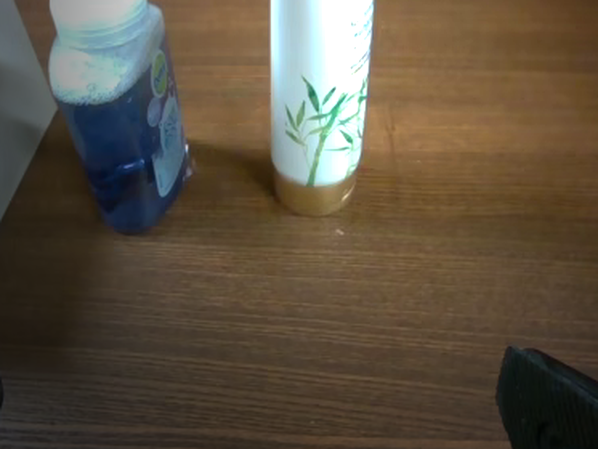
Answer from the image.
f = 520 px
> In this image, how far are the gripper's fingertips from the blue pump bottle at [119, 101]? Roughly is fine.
7 in.
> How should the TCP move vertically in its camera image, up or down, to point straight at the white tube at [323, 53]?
Up.
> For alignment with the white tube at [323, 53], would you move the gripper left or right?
Right.
